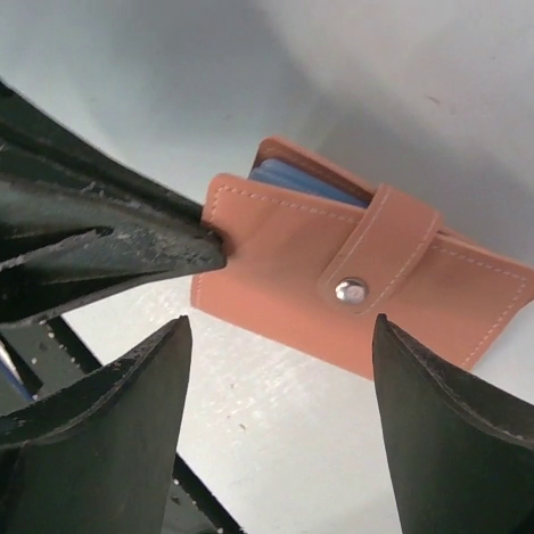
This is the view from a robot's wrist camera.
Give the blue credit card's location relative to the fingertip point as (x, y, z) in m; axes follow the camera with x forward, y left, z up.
(0.009, 0.001, 0.049)
